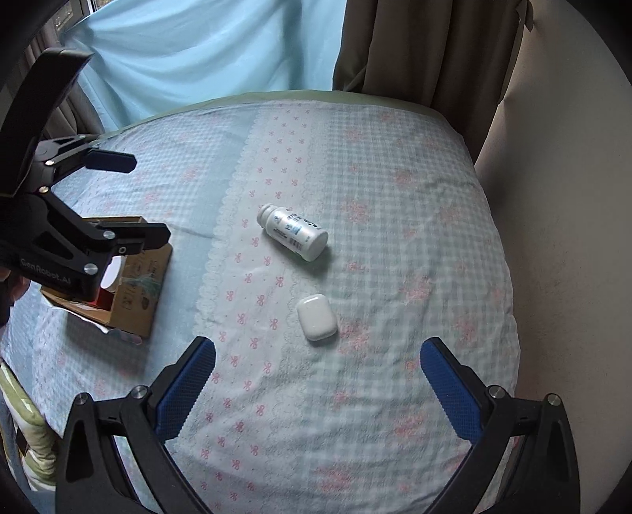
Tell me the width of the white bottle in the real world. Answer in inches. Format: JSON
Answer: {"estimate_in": 1.8}
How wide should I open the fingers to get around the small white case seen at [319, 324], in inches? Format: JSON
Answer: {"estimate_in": 1.7}
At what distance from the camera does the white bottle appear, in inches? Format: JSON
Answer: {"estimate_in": 12.5}
